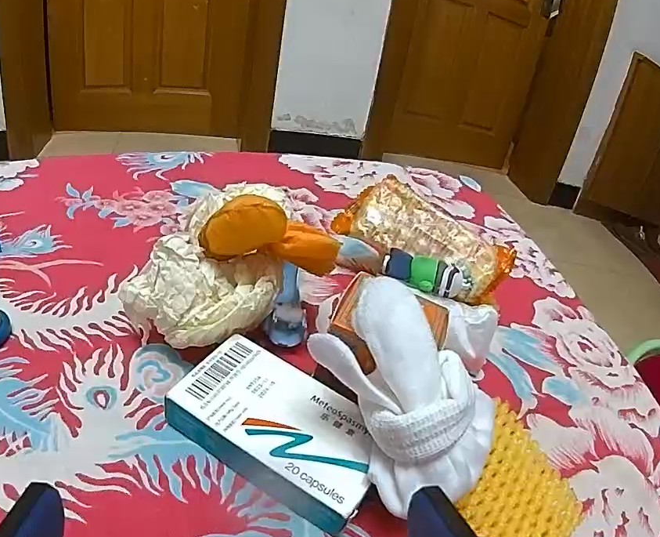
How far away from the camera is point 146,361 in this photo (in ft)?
0.715

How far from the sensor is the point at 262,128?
1.723 m

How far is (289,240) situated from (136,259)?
0.117 meters

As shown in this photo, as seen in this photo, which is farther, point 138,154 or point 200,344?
point 138,154

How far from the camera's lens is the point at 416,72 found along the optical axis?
6.358 ft

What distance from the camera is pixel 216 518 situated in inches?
6.37

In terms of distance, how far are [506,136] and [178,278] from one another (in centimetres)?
238.0

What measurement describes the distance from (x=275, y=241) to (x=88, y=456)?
12.5 cm

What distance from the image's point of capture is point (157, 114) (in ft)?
5.916

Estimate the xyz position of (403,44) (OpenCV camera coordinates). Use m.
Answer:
(0.298, -0.831, 1.639)

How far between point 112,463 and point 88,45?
1.919 meters

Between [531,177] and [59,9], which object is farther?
[531,177]

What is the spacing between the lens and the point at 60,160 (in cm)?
38.0

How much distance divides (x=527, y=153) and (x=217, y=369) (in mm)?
2340

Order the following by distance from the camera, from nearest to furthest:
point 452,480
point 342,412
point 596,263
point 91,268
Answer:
1. point 452,480
2. point 342,412
3. point 91,268
4. point 596,263

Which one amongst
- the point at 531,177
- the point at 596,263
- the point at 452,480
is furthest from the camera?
the point at 531,177

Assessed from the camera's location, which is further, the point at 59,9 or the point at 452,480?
the point at 59,9

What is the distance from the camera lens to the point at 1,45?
49.80 inches

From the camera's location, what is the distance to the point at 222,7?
1.592m

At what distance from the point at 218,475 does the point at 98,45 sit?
1.920 m

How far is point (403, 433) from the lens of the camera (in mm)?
155

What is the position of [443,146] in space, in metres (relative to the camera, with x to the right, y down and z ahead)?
(0.546, -0.585, 2.198)

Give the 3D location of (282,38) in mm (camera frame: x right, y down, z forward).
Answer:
(-129, -802, 1537)
